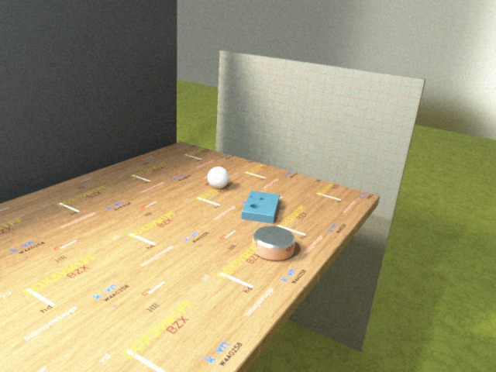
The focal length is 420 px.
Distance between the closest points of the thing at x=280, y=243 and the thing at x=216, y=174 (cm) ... 25.1
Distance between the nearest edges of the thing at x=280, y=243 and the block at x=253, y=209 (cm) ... 6.9
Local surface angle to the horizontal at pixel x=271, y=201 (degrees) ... 0
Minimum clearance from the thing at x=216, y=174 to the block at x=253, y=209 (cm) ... 7.2
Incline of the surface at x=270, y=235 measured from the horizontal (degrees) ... 0
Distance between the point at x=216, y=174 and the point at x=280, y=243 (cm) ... 33.6
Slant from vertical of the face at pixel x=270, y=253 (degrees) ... 0
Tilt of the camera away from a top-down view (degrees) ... 67
